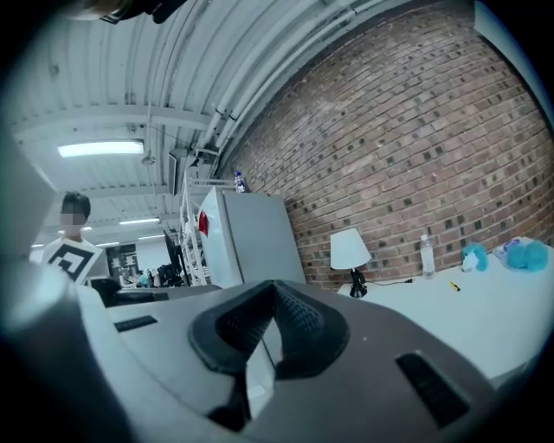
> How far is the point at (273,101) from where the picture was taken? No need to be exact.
~43 in
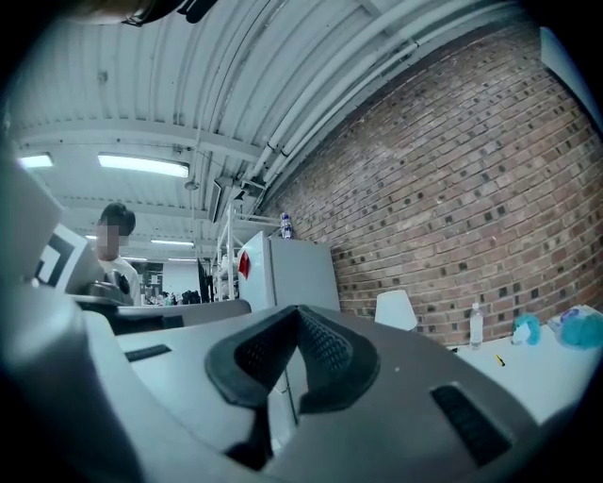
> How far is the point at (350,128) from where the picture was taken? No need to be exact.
~40 in
